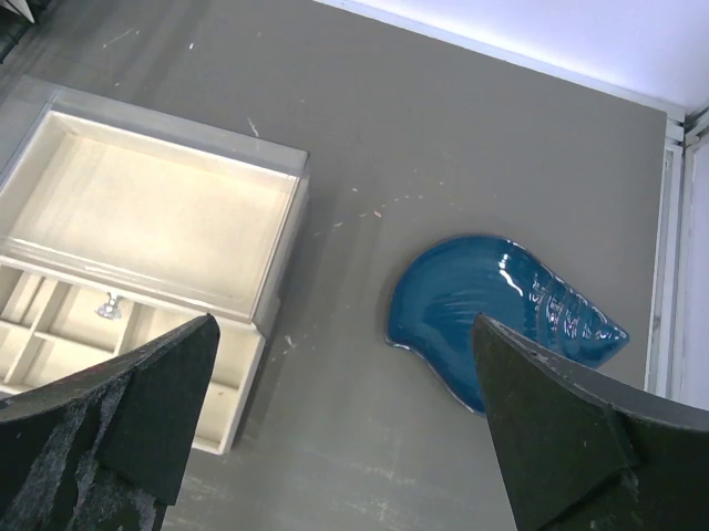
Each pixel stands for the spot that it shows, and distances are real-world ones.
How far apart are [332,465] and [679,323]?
1.193 ft

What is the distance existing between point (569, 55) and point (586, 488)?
55.9 cm

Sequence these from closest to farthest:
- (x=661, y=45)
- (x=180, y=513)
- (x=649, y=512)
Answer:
1. (x=649, y=512)
2. (x=180, y=513)
3. (x=661, y=45)

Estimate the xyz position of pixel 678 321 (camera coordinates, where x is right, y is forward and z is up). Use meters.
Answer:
(0.322, 0.426, -0.052)

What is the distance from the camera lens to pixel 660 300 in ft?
1.42

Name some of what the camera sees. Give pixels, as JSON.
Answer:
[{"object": "blue dish", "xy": [499, 310]}]

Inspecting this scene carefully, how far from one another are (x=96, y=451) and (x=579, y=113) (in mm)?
560

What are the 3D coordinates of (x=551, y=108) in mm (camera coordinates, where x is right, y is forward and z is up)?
(226, 494, 184)

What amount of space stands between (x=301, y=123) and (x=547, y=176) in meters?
0.27

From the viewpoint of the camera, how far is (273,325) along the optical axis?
0.39 metres

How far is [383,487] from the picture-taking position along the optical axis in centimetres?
35.5

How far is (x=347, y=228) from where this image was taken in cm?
42.6

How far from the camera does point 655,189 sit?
0.47 m

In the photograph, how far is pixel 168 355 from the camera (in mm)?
110

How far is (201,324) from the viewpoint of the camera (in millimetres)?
134

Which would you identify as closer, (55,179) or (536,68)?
(55,179)

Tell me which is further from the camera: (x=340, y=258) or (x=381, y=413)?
(x=340, y=258)

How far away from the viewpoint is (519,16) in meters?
0.48
